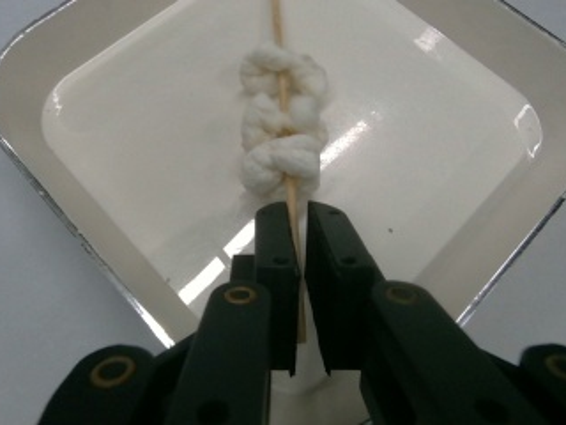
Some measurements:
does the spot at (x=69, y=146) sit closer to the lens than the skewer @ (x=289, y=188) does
no
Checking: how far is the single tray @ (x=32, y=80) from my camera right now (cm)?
approx. 11.9 centimeters
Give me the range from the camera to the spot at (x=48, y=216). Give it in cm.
approx. 11.5 centimeters
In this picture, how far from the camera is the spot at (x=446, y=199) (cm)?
approx. 12.7 centimeters
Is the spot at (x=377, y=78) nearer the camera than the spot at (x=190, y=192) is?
no
